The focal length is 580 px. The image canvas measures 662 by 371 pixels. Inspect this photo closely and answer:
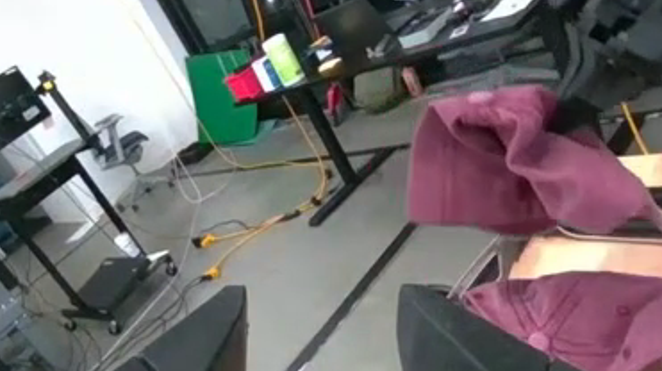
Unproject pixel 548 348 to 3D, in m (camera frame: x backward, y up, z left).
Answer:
(-0.481, -0.133, -0.174)

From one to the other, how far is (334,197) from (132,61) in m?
2.317

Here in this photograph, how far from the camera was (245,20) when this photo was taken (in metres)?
4.783

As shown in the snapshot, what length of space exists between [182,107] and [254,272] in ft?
7.311

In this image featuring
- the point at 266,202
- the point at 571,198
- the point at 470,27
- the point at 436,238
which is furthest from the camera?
the point at 266,202

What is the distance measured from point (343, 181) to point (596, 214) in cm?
345.4

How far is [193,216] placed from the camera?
4606mm

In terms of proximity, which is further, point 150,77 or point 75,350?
point 150,77

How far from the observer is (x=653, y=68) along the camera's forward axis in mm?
391

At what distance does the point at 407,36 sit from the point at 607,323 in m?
2.221

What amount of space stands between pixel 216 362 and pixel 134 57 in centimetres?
517.4

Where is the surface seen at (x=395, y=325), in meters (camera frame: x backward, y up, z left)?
(-2.287, -0.552, -0.245)

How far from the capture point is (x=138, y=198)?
503.6cm

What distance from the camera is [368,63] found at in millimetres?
2652

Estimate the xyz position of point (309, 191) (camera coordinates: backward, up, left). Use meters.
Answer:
(-4.017, -0.048, 0.161)

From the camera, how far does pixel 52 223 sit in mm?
4115

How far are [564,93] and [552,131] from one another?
30 mm

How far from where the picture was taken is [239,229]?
3.968m

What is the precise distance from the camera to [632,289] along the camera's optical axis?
45.5 centimetres

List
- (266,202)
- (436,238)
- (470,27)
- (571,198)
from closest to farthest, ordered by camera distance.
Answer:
(571,198)
(470,27)
(436,238)
(266,202)

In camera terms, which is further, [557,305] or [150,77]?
[150,77]

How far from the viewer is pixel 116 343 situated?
303.4 centimetres

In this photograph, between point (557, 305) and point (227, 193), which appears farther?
point (227, 193)
